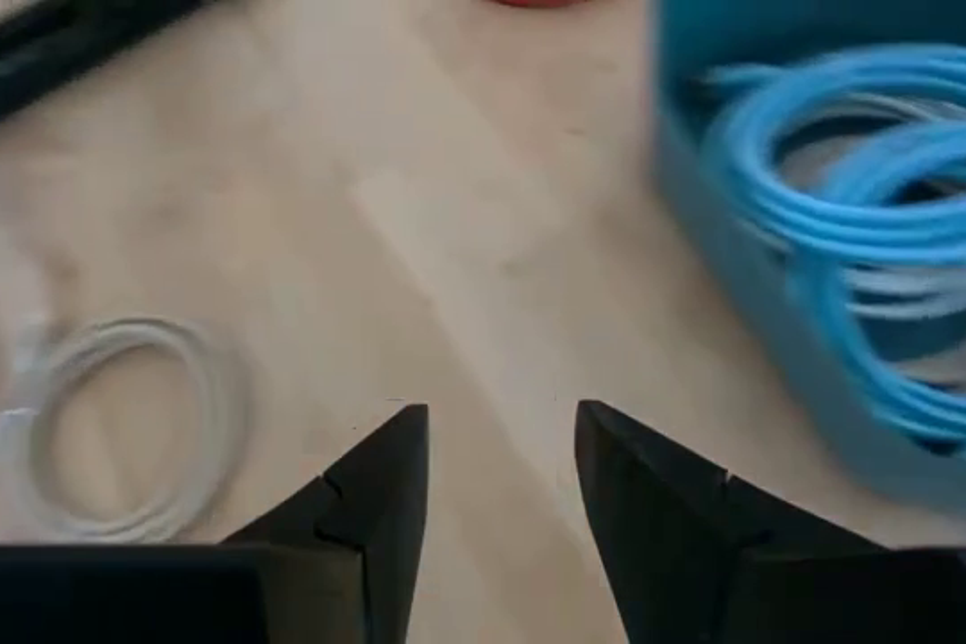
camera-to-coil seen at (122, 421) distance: 0.328 m
